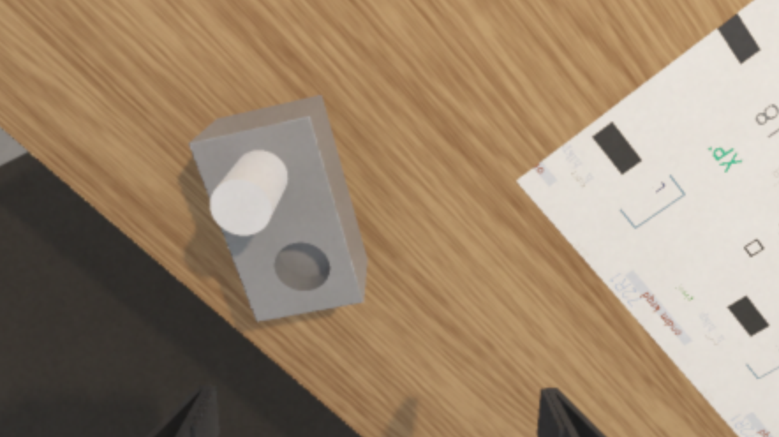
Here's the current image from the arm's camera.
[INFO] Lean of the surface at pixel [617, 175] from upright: 90 deg
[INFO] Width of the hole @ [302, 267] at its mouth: 2.2 cm
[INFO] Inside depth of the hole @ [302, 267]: 1.1 cm
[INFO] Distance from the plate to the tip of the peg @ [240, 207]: 2.8 cm
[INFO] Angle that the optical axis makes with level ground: 64 deg
